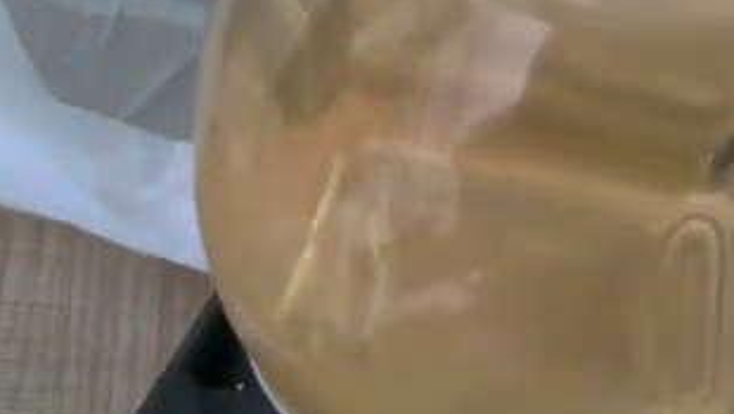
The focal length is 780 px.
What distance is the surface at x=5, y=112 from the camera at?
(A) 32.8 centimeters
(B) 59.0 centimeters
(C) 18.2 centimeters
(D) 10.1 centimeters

C

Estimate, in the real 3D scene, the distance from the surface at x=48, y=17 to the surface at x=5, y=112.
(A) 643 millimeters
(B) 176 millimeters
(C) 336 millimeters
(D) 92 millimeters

D

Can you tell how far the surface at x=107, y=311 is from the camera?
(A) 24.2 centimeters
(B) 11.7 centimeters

A

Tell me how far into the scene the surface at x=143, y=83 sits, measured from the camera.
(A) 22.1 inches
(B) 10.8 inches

B

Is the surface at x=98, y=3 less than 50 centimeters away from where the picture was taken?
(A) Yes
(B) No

A

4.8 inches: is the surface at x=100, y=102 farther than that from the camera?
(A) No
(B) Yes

B

